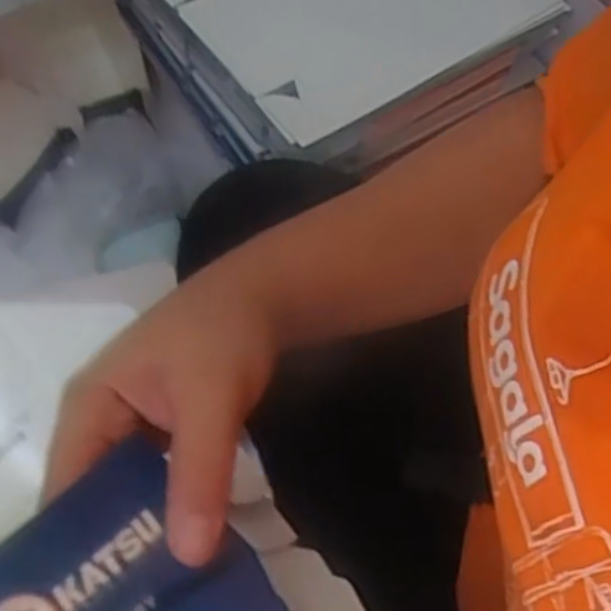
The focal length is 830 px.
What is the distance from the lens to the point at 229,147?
74.3cm

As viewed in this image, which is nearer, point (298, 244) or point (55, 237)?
point (298, 244)

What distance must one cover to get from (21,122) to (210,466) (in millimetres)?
823

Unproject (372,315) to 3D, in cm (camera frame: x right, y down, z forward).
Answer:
(3.1, 0.4, 38.1)

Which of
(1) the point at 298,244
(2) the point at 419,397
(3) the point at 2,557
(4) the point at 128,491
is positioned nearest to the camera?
(3) the point at 2,557

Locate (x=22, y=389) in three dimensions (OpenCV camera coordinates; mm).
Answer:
(-135, 39, 407)

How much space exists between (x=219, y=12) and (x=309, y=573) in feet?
1.51

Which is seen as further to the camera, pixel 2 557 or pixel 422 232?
pixel 422 232

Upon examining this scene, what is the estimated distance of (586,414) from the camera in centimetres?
25.1

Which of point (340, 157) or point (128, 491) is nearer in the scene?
point (128, 491)

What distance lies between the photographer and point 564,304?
10.37 inches

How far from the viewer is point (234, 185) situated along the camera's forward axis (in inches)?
24.15

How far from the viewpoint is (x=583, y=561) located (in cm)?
24.5

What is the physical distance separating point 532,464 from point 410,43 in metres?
0.48

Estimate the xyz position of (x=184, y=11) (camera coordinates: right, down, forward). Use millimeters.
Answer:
(-97, -238, 652)

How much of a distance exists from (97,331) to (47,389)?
0.04m

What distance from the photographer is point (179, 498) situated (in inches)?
11.04

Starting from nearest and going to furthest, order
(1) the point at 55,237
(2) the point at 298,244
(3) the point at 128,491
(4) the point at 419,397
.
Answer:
(3) the point at 128,491
(2) the point at 298,244
(4) the point at 419,397
(1) the point at 55,237

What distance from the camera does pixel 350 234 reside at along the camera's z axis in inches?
14.31

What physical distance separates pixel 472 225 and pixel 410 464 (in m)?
0.20

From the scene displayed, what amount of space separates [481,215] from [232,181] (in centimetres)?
27.8

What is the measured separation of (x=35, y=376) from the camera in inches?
16.09

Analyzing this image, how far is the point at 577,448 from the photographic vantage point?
253 millimetres
